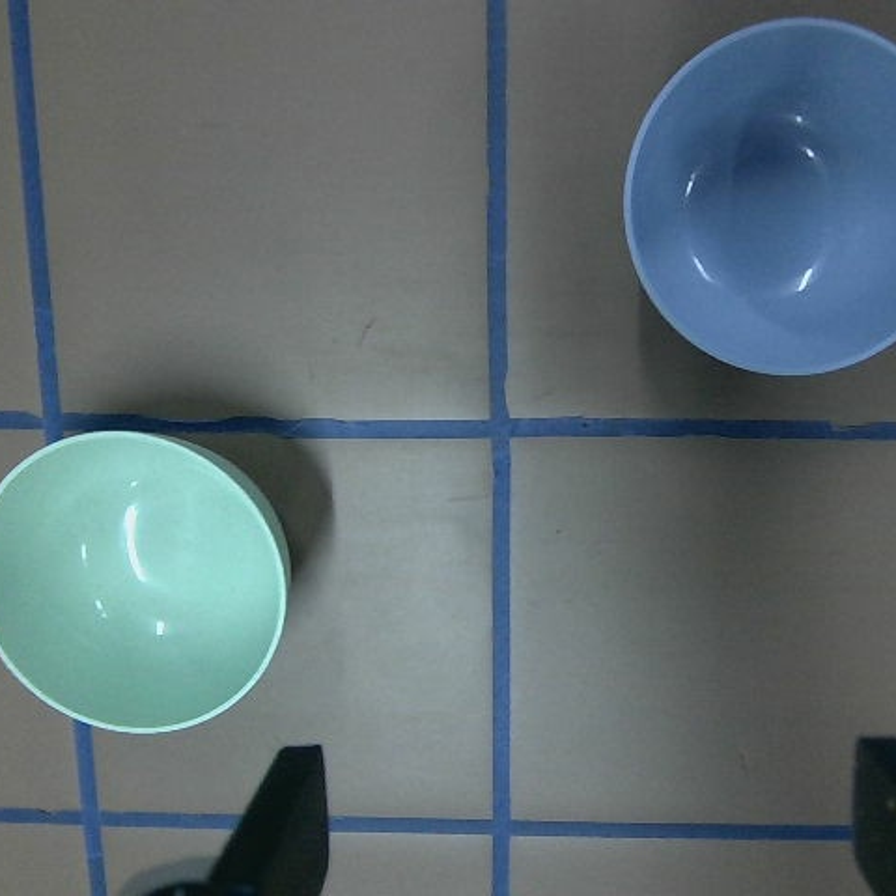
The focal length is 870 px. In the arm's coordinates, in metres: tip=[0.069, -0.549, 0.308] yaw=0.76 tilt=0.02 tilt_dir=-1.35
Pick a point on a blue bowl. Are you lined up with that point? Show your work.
Blue bowl: at (799, 185)
Going straight down, the gripper lands at: (549, 483)
Gap right in the image ≈ 0.126 m
Gap up in the image ≈ 0.150 m
Image right, in the arm's axes = (cos(yaw), sin(yaw)) = (cos(0.76), sin(0.76)) = (0.725, 0.689)
Image up, in the arm's axes = (-sin(yaw), cos(yaw)) = (-0.689, 0.725)
Move = gap right × image right + gap up × image up = 0.126 × (0.725, 0.689) + 0.150 × (-0.689, 0.725) = (-0.012, 0.196) m
Target = tip + move = (0.069, -0.549) + (-0.012, 0.196) = (0.057, -0.353) m
Length of the move = √((-0.012)² + 0.196²) = 0.196 m
Lined up (within 0.02 m)? 0.196 ≥ 0.02, so no
